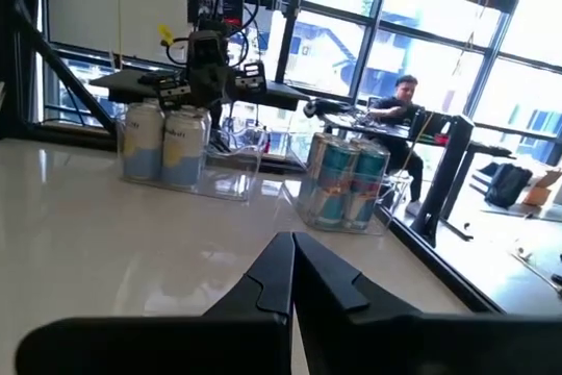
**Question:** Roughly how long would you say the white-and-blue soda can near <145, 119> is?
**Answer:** 12.9 centimetres

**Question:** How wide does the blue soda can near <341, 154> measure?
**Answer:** 4.8 centimetres

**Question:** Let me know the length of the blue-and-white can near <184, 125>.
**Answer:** 13.5 centimetres

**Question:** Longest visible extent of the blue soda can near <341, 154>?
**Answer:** 7.7 centimetres

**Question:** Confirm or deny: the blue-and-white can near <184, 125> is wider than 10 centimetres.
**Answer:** Nope

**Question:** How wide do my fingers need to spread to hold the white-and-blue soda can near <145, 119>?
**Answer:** 6.5 centimetres

